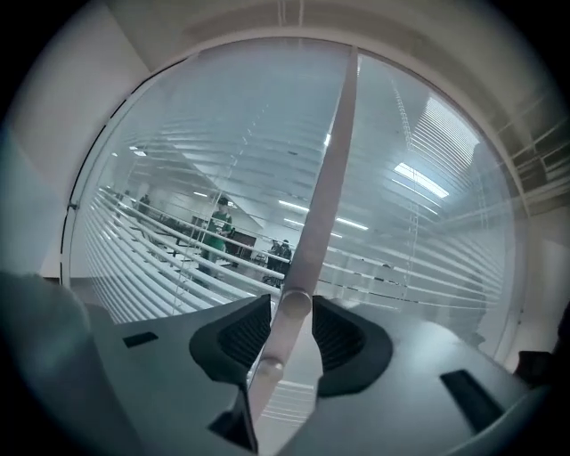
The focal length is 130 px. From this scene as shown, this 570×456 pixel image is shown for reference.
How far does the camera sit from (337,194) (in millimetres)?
145

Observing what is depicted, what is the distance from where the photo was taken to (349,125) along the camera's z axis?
164 millimetres

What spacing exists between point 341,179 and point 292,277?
0.407ft

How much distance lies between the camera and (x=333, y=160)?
0.500 ft

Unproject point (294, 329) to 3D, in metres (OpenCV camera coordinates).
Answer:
(0.007, 0.104, 0.119)

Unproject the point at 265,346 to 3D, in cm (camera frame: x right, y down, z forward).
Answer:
(-2.4, 13.2, 11.9)

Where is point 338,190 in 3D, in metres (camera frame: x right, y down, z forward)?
(0.059, -0.043, 0.146)

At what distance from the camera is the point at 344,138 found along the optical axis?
0.520 feet

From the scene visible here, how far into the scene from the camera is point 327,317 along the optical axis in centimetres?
8.5

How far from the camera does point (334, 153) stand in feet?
0.504

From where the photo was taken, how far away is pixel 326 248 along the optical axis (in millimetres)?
136

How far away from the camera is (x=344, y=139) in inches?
6.22

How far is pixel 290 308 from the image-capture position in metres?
0.120
